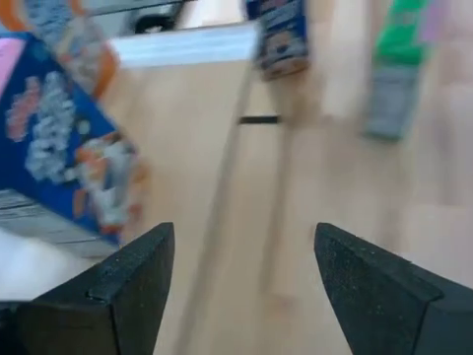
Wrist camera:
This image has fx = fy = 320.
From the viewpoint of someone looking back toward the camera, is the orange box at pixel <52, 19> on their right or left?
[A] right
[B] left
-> A
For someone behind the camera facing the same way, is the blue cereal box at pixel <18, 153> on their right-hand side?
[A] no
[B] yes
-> A
